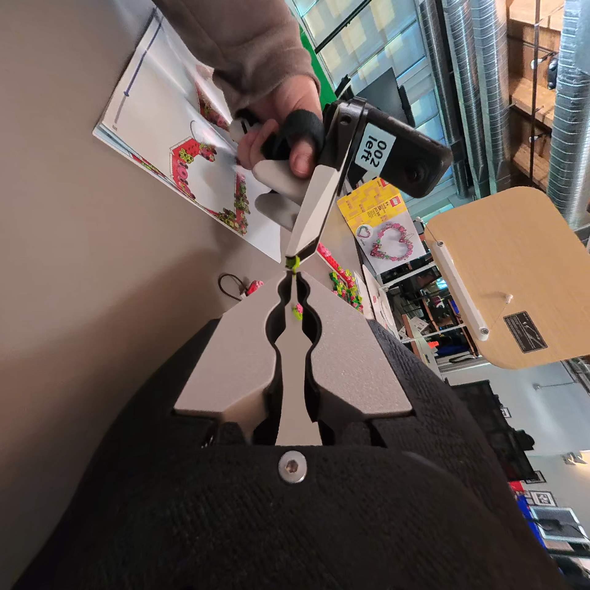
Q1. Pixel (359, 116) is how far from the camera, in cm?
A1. around 17.6 centimeters

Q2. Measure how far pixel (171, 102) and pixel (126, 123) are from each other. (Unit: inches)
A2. around 2.8 inches

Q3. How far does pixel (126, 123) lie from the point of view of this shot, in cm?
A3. around 16.0 centimeters

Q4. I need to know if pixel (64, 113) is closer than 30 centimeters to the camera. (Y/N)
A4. Y

